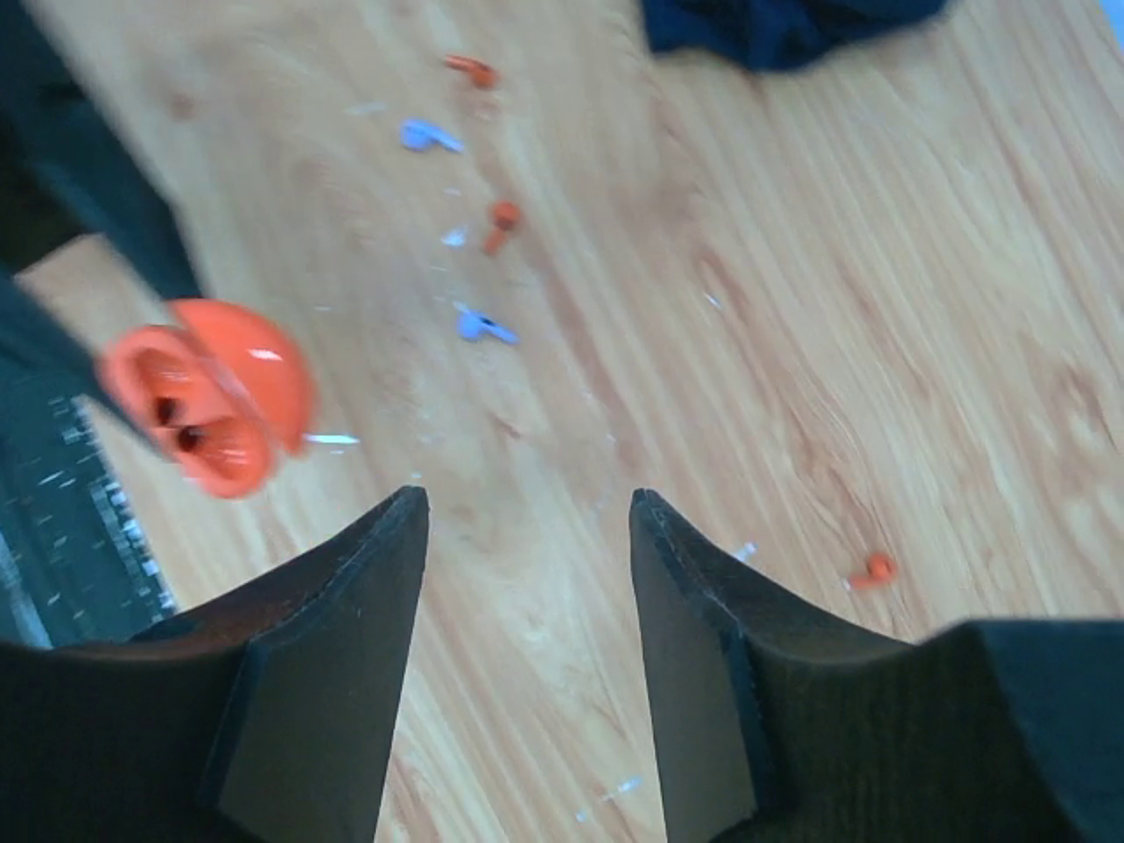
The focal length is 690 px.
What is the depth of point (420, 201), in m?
0.402
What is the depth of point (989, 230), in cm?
44.7
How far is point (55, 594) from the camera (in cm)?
35.8
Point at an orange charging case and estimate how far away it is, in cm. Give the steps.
Location: (220, 390)
Edges: (161, 327), (276, 447)
Span in the image = √((276 - 161)² + (447 - 327)²) = 166 px
True span ≈ 3.9 cm
Distance = focal length × true span / span in the image = 690 × 3.9 / 166 = 16.2 cm
